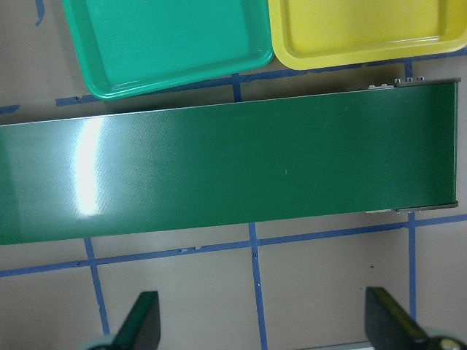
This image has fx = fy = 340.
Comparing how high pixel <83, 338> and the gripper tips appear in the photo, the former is lower.
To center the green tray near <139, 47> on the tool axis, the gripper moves 5.5 in to the left and 7.6 in up.
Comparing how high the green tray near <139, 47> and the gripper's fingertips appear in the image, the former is higher.
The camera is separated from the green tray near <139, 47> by 17.8 in.
